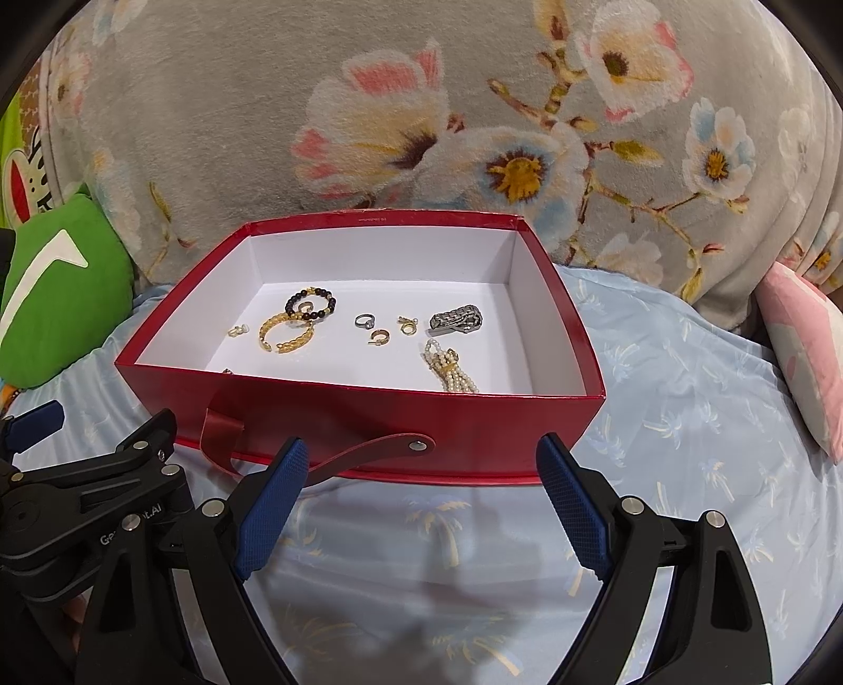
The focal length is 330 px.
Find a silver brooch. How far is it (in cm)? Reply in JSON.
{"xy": [463, 320], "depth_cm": 31.1}
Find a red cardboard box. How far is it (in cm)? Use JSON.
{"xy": [370, 410], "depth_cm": 16.0}
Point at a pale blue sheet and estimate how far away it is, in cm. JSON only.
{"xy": [384, 584], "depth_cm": 15.1}
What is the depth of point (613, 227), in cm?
37.0
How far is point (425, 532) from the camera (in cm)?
18.2
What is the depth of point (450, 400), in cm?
15.0
